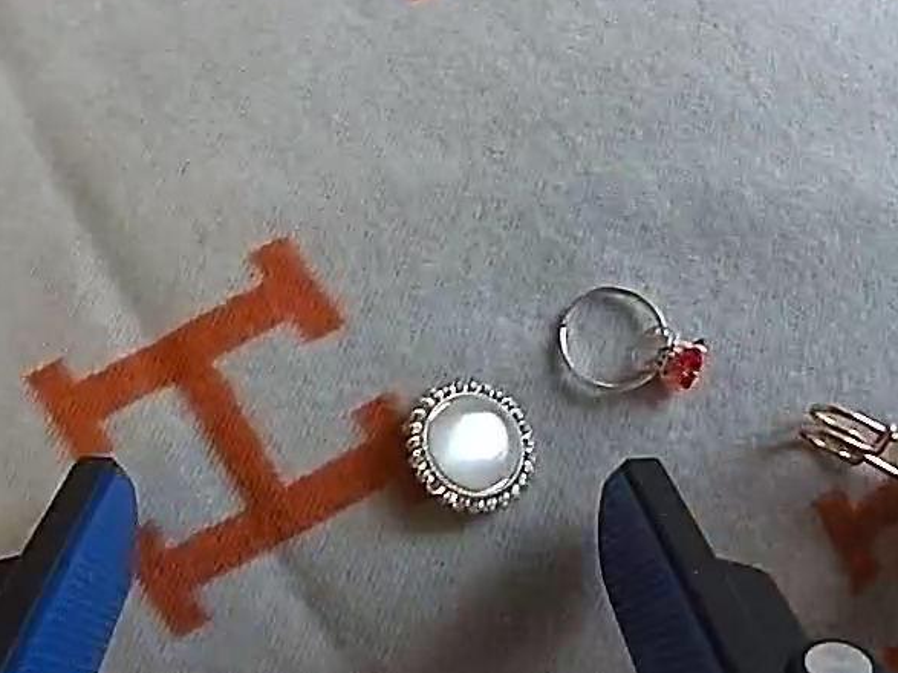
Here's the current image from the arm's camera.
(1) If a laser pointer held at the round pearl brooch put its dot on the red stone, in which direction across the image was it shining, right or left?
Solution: right
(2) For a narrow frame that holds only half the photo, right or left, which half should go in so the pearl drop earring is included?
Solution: right
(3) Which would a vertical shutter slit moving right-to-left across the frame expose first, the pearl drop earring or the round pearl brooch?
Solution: the pearl drop earring
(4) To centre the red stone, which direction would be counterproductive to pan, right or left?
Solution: left
